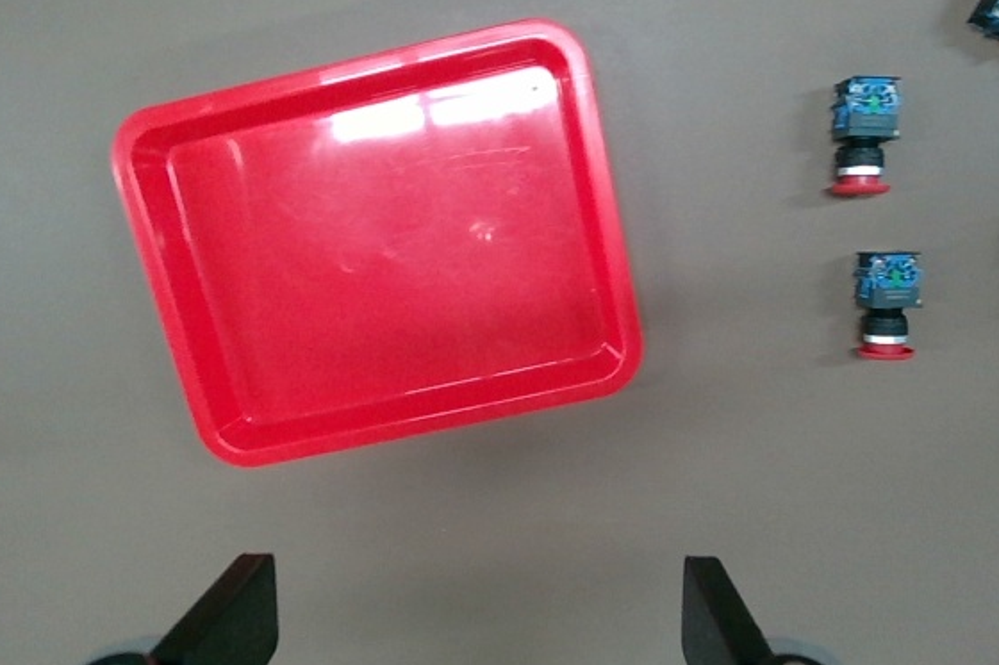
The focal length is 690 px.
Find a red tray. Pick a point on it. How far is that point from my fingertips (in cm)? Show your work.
Where the fingertips would meet: at (481, 572), depth: about 16.4 cm
Red tray: at (382, 250), depth: about 50.5 cm
Ahead = object depth - fingertip depth = 50.5 - 16.4 = 34.1 cm
Right of the fingertips: about -9.3 cm
Down from the fingertips: about -10.6 cm
Distance = sqrt(ahead^2 + right^2 + down^2) = sqrt(34.1^2 + (-9.3)^2 + (-10.6)^2) = 36.9 cm
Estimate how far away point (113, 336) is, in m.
0.521
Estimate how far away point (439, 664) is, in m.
0.570
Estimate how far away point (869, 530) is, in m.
0.546
